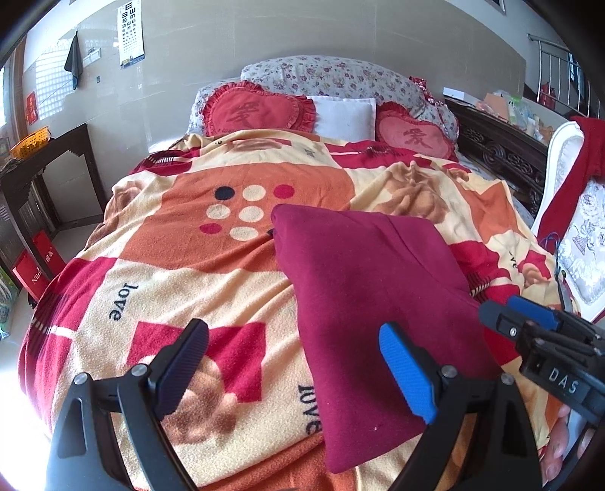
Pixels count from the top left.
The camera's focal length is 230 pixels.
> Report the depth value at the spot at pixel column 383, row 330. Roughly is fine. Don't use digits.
Eleven centimetres.
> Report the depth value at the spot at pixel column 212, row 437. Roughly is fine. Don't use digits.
Fourteen centimetres.
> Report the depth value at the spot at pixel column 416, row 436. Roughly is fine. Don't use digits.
Eleven centimetres.
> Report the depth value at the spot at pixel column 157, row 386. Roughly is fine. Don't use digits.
Six centimetres.
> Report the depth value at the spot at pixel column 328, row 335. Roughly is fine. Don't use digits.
Sixteen centimetres.
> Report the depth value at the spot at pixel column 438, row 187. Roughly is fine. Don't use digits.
Thirty-eight centimetres.
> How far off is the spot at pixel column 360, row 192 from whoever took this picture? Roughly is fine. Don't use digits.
Thirty-five centimetres.
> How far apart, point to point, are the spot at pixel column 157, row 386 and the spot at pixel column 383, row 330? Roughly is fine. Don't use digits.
Ten centimetres.
